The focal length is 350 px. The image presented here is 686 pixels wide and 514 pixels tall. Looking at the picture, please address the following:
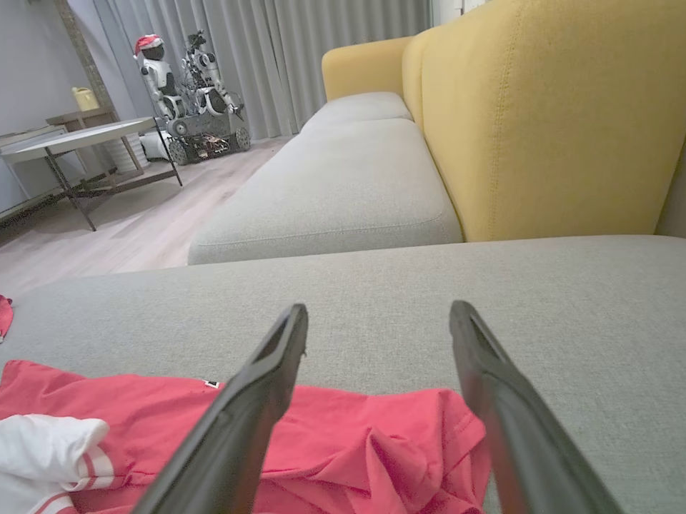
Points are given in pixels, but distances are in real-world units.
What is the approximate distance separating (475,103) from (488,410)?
598mm

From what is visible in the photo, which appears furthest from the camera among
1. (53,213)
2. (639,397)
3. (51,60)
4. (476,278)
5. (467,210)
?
(51,60)

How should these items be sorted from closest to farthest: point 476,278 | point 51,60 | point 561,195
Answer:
point 476,278 → point 561,195 → point 51,60

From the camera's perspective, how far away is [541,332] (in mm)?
294

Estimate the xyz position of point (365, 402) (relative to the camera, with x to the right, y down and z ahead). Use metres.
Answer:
(0.016, 0.109, 0.253)

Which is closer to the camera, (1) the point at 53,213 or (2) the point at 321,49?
(1) the point at 53,213

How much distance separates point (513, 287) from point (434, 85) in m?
0.902

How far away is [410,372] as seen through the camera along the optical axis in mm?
279

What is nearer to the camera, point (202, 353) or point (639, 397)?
point (639, 397)

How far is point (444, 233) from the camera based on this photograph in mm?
670

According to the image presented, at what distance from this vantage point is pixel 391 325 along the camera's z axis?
0.331 m

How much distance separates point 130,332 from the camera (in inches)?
15.97

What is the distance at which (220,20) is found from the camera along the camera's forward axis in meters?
3.474

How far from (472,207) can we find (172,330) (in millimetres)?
522

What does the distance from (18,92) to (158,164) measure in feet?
3.410

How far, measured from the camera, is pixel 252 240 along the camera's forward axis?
2.326 feet

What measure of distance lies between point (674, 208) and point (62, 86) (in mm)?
4007

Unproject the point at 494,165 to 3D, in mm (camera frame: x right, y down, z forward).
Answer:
(240, -146, 552)

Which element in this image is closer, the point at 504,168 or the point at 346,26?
the point at 504,168

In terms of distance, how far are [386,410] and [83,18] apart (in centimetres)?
429.4

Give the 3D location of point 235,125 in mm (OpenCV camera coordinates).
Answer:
(-1003, -1234, 3495)

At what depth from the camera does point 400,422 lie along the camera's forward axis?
0.731ft

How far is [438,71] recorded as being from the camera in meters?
0.973
